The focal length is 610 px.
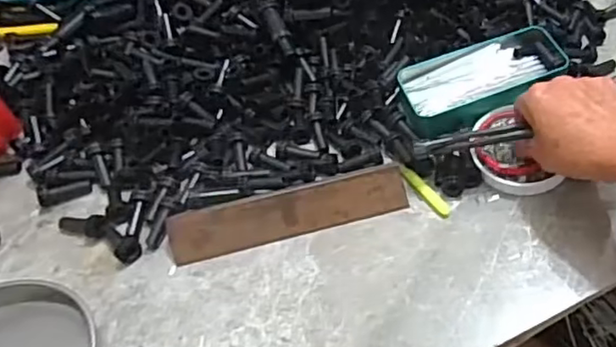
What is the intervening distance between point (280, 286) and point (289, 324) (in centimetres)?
3.3

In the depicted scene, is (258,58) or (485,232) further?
(258,58)

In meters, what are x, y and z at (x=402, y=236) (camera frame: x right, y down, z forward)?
(0.078, 0.050, 0.490)

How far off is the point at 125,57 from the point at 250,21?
12.2cm

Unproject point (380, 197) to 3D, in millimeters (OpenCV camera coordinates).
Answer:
(62, 19, 503)

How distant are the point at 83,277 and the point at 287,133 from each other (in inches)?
7.52

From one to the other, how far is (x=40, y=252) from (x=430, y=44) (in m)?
0.373

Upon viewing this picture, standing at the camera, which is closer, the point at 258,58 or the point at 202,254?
the point at 202,254

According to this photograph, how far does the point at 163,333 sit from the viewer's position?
0.492m

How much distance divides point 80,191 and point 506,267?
36.8 cm

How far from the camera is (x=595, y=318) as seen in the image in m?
1.154

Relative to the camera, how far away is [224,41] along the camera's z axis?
25.26 inches

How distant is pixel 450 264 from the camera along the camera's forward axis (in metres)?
0.465

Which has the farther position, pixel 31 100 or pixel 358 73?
pixel 31 100

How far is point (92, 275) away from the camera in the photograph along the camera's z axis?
0.539 metres

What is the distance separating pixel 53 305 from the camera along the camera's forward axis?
515 mm

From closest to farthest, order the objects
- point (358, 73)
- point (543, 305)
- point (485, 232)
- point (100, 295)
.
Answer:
point (543, 305)
point (485, 232)
point (100, 295)
point (358, 73)

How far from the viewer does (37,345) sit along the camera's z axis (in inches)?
19.91

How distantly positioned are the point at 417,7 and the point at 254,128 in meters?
0.201

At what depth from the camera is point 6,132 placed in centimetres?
63.2

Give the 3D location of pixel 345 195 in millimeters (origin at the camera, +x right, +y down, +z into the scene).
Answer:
(33, 17, 504)

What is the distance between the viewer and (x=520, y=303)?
432 millimetres

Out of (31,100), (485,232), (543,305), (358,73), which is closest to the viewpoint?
(543,305)
